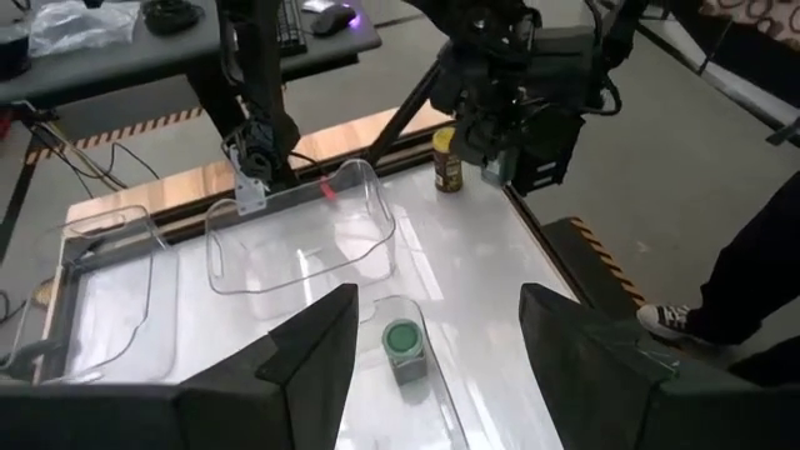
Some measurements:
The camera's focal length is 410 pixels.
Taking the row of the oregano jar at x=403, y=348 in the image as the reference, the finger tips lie above it.
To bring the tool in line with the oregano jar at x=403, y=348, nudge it left.
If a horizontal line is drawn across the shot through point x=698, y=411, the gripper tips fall above it.
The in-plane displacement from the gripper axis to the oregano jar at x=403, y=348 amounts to 1 centimeter left and 22 centimeters down.
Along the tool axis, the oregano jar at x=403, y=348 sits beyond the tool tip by 27 centimeters.
